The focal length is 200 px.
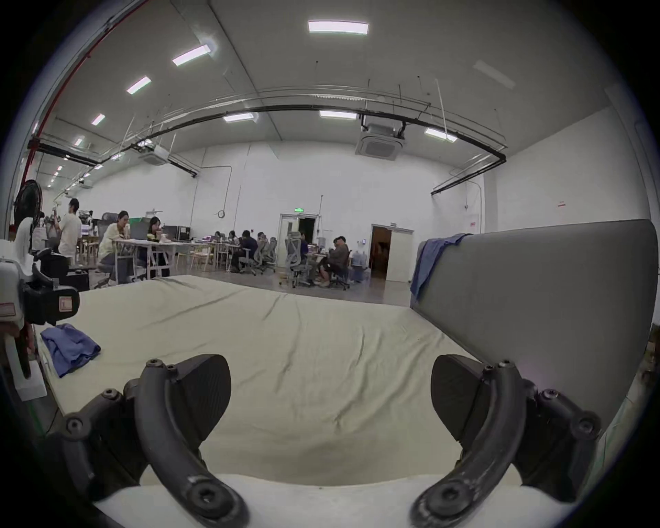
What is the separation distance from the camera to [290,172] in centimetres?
708.8

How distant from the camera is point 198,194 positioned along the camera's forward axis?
7191 mm

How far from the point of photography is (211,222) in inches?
285.60

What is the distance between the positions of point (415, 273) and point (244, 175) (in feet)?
26.694

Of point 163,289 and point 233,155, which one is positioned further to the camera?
point 233,155

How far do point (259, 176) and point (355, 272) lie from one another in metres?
5.389

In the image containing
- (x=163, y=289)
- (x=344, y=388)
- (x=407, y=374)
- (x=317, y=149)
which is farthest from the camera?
(x=317, y=149)

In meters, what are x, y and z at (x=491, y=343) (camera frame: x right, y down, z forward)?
(0.581, 0.284, 0.504)

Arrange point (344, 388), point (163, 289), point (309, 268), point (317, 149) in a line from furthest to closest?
point (317, 149) → point (309, 268) → point (163, 289) → point (344, 388)

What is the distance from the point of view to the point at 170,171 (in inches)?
280.37

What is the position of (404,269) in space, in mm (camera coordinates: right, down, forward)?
(2886, 212, 7216)

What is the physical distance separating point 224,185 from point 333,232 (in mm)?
5140

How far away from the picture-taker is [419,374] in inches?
19.88

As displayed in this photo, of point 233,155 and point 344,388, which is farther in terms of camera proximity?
point 233,155

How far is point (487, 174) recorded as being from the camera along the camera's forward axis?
5541 mm

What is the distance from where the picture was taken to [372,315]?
43.29 inches

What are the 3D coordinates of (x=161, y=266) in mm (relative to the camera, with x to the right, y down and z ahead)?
(-1732, 21, 1520)

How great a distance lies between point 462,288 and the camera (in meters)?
0.752

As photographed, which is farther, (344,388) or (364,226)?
(364,226)

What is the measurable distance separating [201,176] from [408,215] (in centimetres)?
917.8

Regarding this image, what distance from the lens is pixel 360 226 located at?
281.54 inches

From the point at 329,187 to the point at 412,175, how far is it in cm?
342.9

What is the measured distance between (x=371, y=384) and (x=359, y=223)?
700.0 cm
